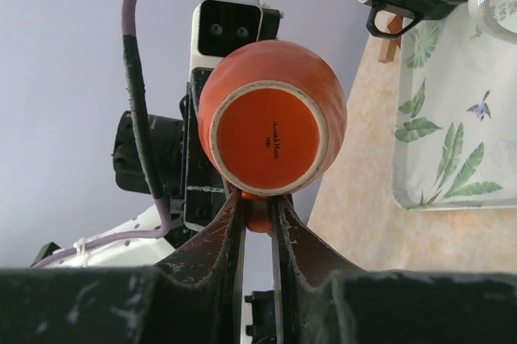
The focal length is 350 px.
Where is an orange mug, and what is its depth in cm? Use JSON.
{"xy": [273, 103], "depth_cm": 10.9}
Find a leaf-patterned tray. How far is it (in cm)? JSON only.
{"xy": [505, 129], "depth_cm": 33.6}
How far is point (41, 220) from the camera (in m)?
0.694
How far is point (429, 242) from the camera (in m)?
0.404
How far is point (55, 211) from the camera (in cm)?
69.5
